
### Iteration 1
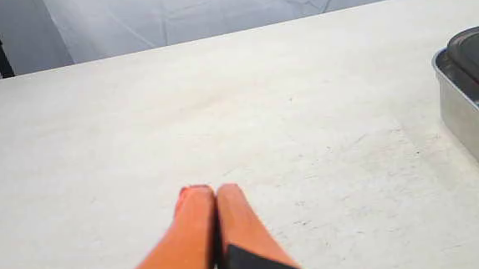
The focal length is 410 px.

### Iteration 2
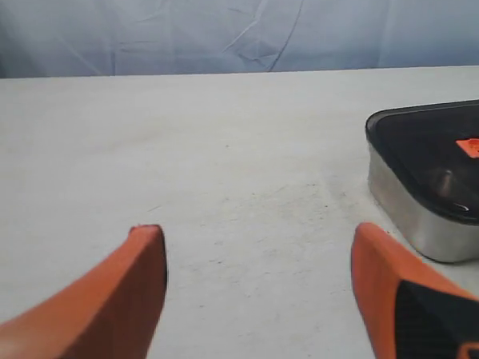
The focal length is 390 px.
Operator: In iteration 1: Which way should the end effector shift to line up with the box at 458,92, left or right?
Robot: right
